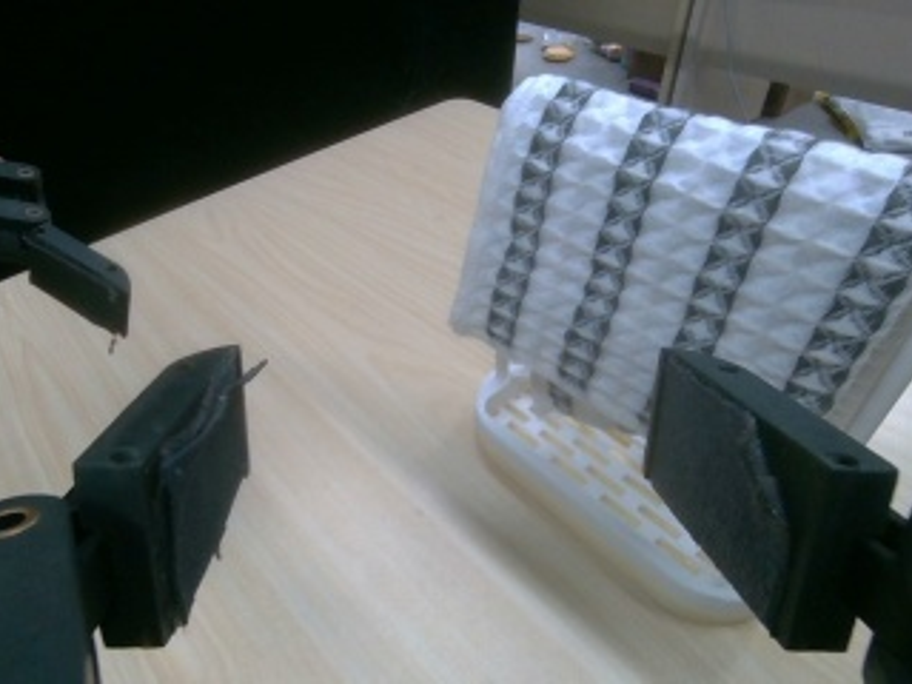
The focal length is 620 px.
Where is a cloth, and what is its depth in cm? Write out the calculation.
Position in the image: (716, 235)
Endpoints: (475, 225), (904, 328)
Size in pixels = √((904 − 475)² + (328 − 225)²) = 441 px
Real size ≈ 14.1 cm
Distance = focal length × real size ÷ size in pixels = 620 × 14.1 ÷ 441 = 19.8 cm
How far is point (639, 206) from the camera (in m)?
0.20
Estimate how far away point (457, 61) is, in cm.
148.9
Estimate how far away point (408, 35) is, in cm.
148.1
